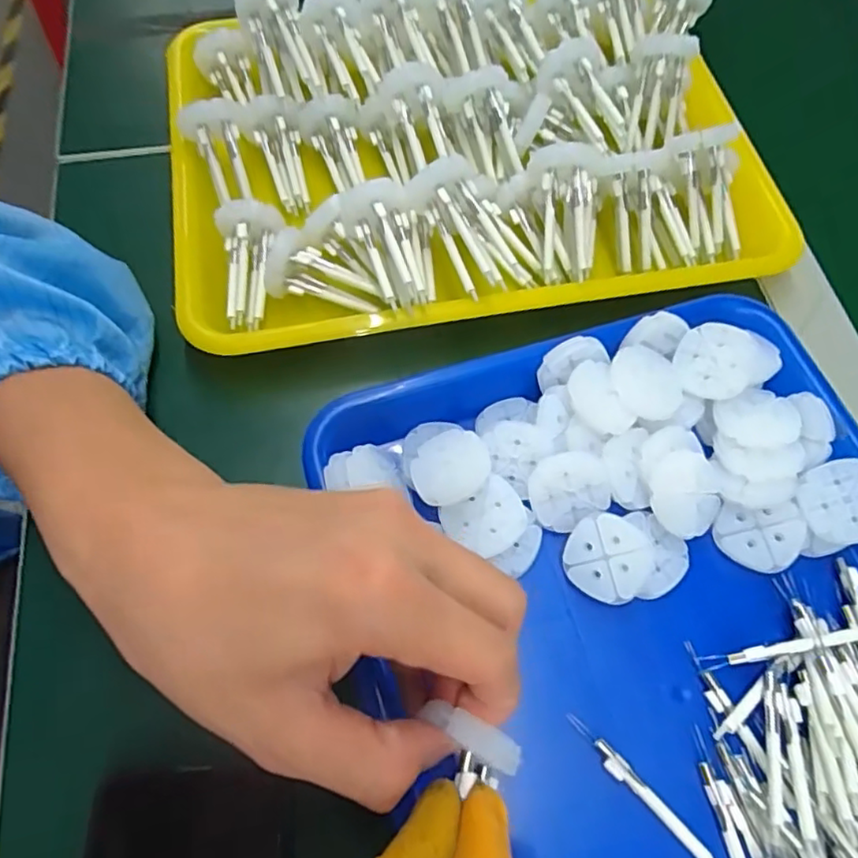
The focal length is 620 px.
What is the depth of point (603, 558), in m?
0.262
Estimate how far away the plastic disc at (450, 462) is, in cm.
27.5
